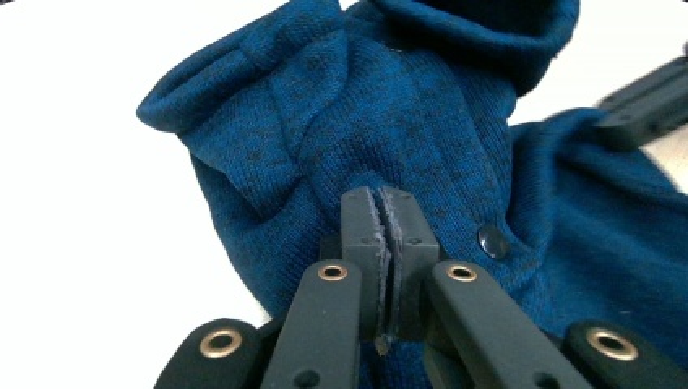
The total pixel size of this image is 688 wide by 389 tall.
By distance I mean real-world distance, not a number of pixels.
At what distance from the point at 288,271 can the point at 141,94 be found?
7.33 inches

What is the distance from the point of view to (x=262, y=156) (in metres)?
0.11

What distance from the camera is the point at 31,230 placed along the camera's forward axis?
0.17 meters

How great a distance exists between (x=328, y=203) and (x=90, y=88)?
8.40 inches

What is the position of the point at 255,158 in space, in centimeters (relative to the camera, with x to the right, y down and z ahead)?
(-2.7, -1.1, 10.7)

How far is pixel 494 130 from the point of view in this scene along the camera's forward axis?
0.12m

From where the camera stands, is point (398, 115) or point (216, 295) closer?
point (398, 115)

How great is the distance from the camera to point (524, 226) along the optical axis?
13.3 cm

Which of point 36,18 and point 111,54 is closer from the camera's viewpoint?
point 111,54

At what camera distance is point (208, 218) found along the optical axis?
0.18 meters

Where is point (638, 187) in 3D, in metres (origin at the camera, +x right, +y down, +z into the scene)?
(0.129, -0.003, 0.153)

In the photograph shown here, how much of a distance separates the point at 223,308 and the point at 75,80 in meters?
0.19

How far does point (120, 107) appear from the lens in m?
0.22

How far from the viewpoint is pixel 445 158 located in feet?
0.37

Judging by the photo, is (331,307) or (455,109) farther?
(455,109)

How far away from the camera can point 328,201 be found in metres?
0.10

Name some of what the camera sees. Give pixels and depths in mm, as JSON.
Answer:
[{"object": "blue knit garment", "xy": [390, 122], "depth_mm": 111}, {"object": "dark snap button", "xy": [490, 242], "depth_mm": 104}]

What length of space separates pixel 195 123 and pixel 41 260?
111 millimetres
